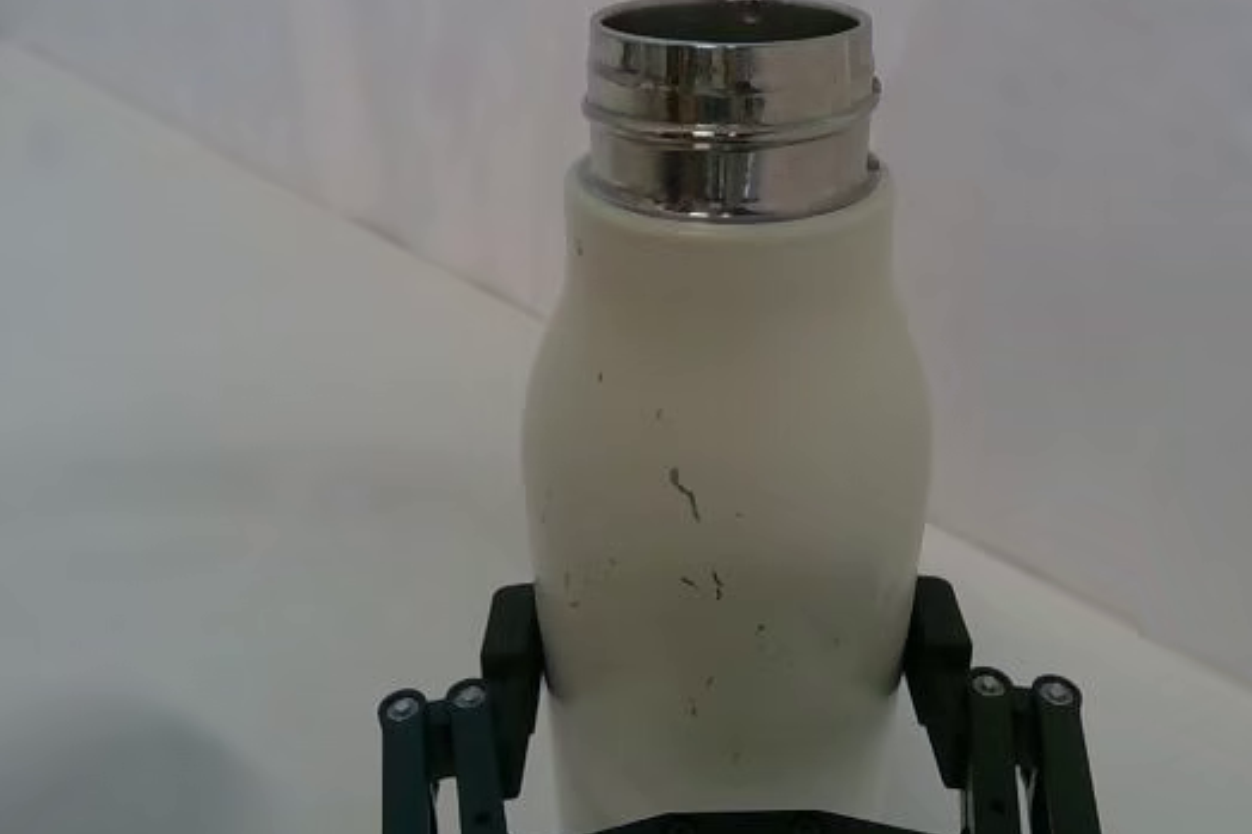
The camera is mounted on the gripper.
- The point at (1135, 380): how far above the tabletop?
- Approximately 4.6in
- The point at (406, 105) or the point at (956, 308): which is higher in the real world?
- The point at (956, 308)
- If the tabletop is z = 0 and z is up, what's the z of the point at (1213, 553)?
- Approximately 2.2in
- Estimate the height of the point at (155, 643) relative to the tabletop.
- Approximately 0.0in
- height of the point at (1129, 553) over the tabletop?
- Approximately 1.5in
